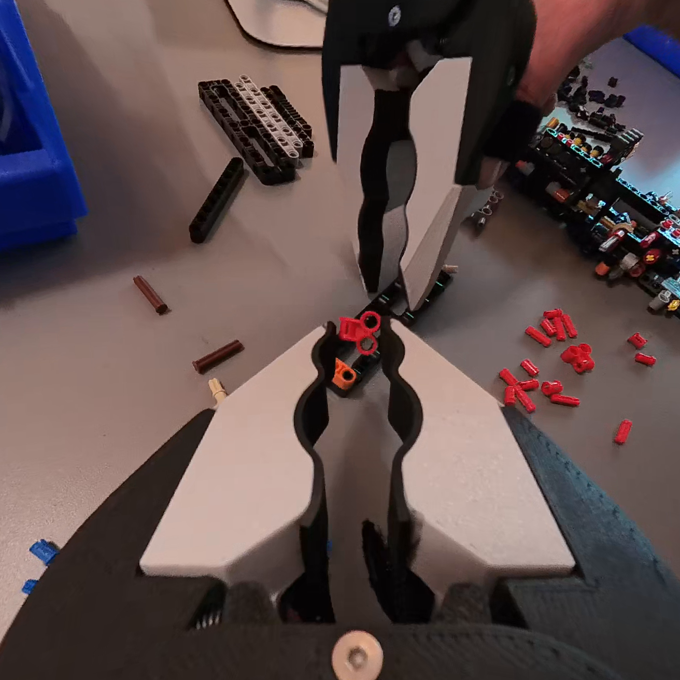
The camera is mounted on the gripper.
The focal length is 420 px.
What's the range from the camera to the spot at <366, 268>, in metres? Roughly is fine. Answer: 0.22 metres
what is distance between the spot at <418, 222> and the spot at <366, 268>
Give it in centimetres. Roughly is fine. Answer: 5 centimetres
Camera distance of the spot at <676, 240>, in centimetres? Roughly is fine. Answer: 26 centimetres
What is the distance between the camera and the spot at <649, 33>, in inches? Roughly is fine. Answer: 21 inches
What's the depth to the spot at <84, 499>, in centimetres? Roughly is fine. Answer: 16 centimetres
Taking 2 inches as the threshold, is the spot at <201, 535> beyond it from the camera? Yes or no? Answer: yes
